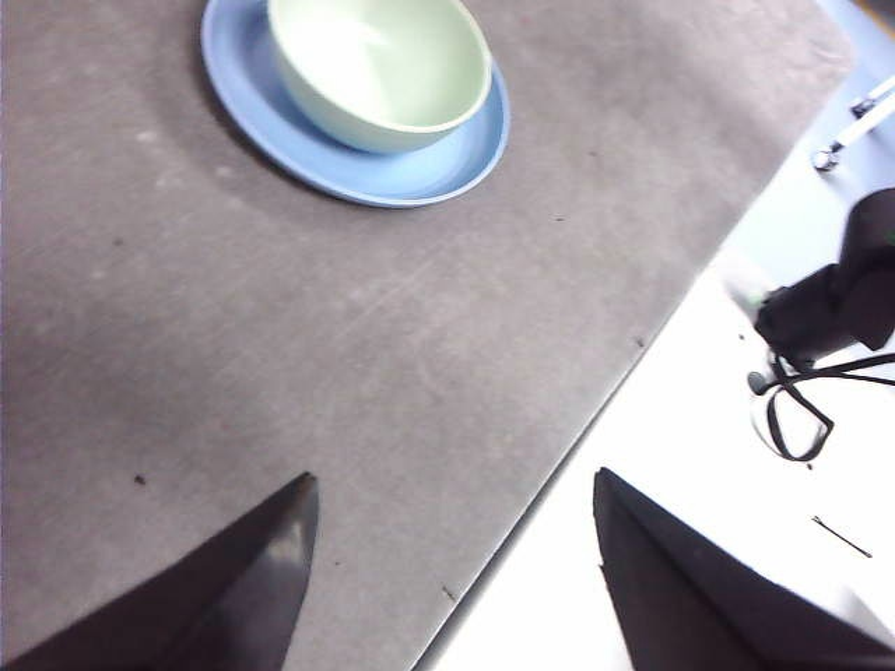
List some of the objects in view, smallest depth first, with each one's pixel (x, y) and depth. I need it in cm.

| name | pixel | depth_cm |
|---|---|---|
| blue plate | [237, 39] | 39.2 |
| light green bowl | [375, 76] | 44.4 |

